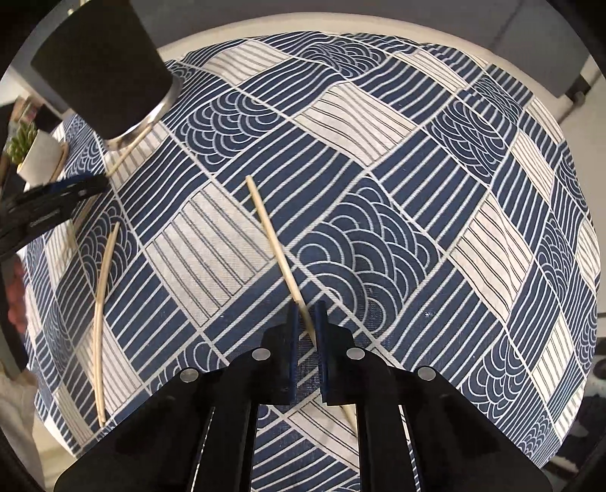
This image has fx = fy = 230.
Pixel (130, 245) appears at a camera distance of 0.168m.
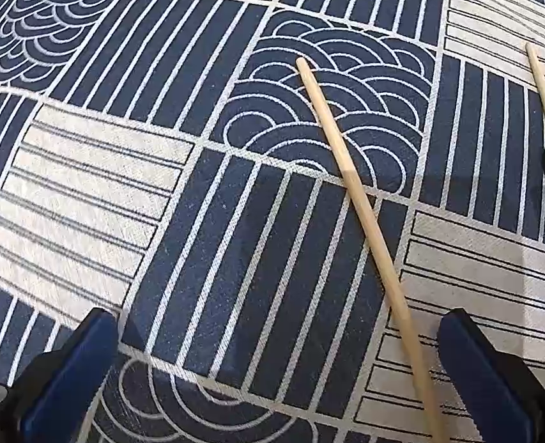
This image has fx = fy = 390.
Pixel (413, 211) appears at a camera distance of 0.124m.
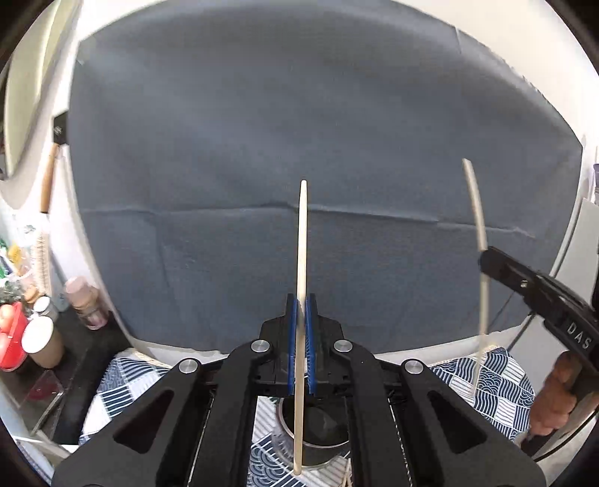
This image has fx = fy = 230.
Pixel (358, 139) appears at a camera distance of 0.235m.
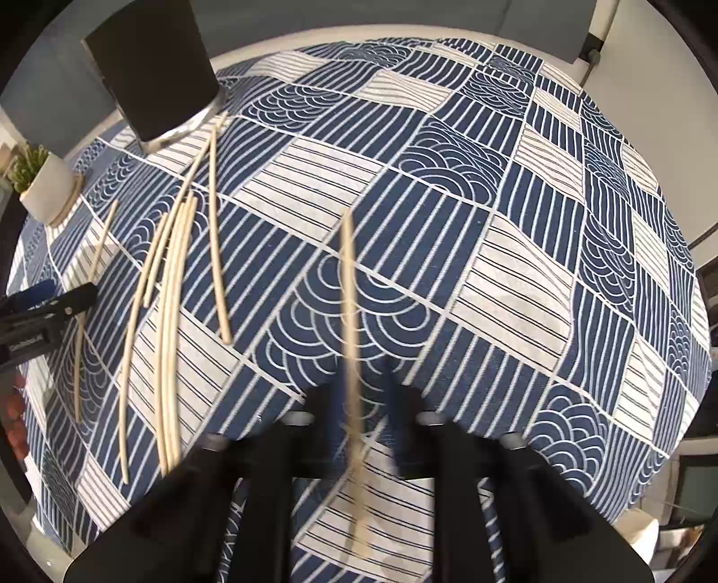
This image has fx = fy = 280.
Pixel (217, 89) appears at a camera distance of 0.194m.
